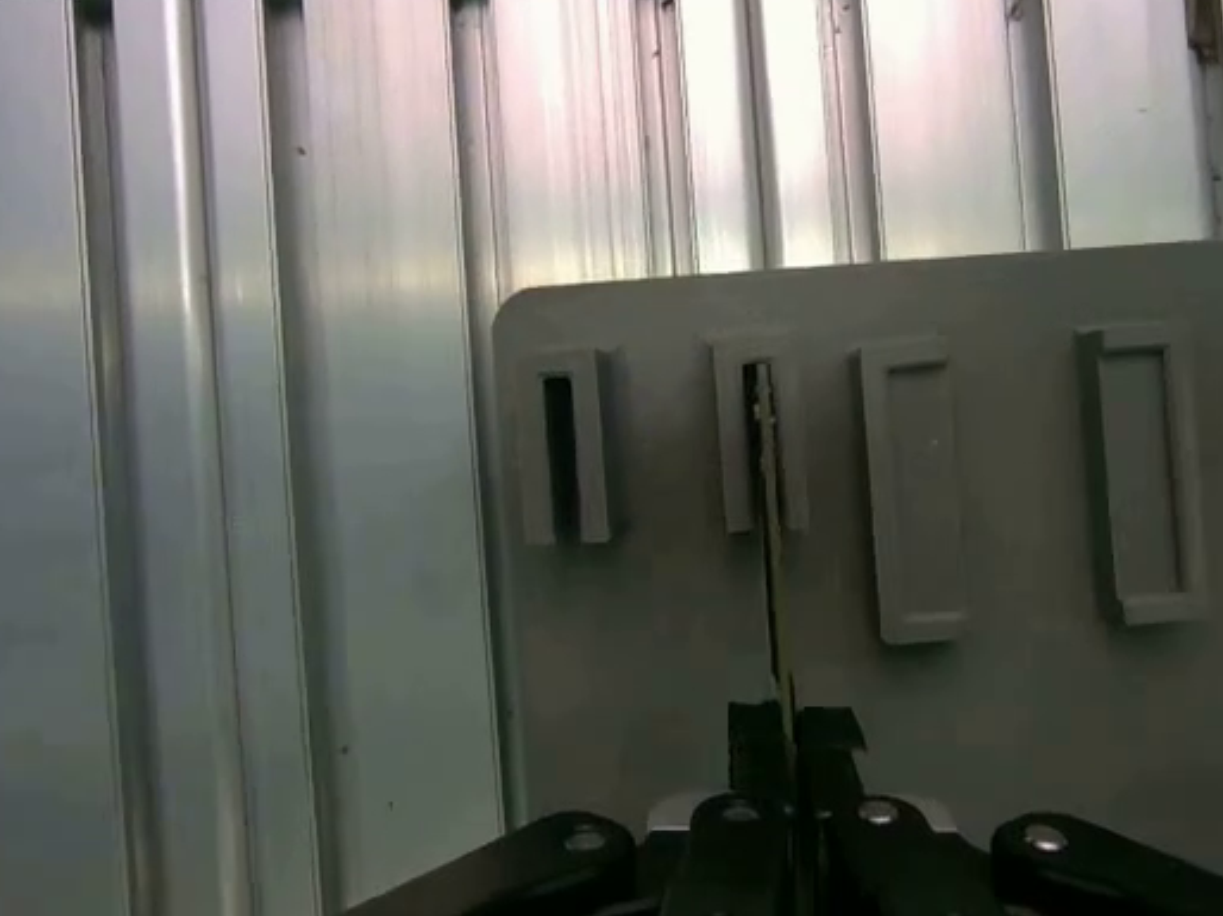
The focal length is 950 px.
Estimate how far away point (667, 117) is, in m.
0.204
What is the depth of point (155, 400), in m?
0.198
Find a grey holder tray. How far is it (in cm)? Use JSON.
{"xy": [1100, 579], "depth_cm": 19.0}
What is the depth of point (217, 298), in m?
0.198
